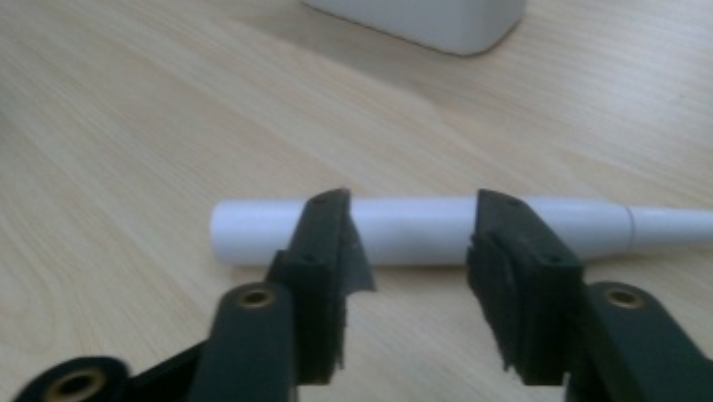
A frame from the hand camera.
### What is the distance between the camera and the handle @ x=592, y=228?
roughly 14.9 cm

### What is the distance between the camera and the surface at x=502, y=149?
roughly 19.8 cm

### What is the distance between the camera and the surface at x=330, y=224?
roughly 8.6 cm

